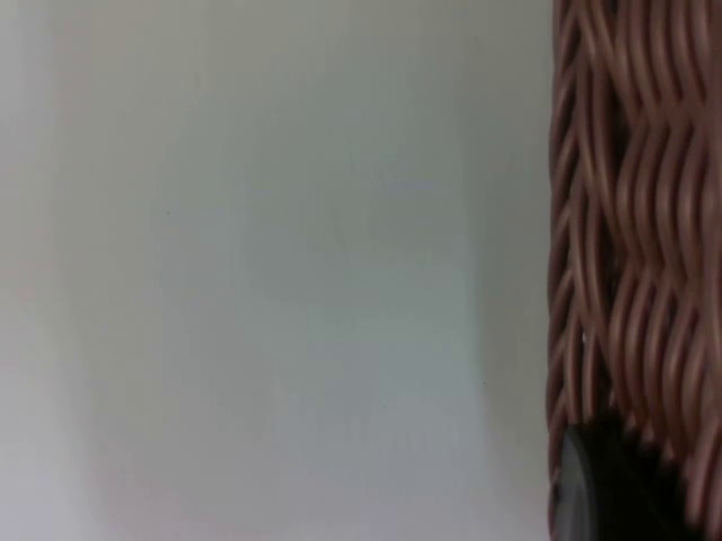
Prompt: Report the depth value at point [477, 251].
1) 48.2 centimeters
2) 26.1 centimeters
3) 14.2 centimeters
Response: 2)

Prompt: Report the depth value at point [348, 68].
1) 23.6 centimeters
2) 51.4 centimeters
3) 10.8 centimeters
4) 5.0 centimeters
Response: 1)

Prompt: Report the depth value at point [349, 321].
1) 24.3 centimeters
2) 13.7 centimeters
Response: 1)

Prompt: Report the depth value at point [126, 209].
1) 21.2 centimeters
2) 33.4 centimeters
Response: 1)

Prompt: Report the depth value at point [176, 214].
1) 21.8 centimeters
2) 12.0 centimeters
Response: 1)

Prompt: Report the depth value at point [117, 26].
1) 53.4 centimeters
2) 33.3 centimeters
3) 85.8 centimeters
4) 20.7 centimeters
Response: 4)

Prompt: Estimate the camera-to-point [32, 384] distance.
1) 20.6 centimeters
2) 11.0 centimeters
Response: 1)

